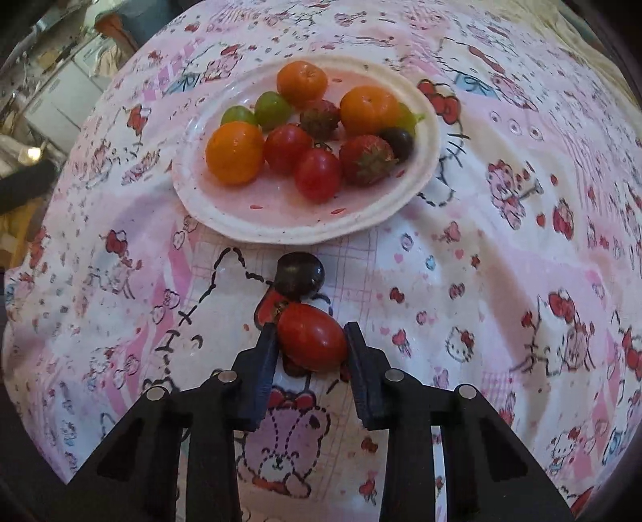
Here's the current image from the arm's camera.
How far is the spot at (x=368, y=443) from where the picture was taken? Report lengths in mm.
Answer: 97 mm
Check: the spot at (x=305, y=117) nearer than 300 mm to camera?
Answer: yes
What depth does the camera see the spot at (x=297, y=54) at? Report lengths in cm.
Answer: 19.3 cm
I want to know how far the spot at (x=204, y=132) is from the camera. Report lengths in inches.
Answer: 6.8 in
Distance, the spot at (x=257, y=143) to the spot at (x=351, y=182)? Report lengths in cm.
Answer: 6.6 cm
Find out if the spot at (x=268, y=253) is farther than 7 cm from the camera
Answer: yes
